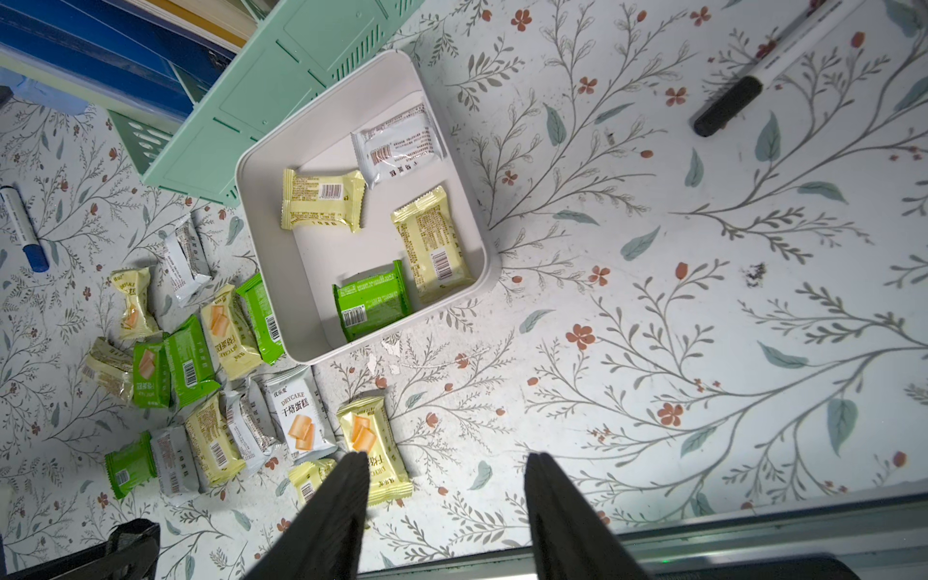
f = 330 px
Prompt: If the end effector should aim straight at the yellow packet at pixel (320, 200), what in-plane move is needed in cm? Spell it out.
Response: Twelve centimetres left, then two centimetres up.

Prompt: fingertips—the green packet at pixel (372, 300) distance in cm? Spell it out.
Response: Twenty-one centimetres.

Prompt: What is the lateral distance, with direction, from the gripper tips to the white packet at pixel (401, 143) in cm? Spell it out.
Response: Five centimetres left.

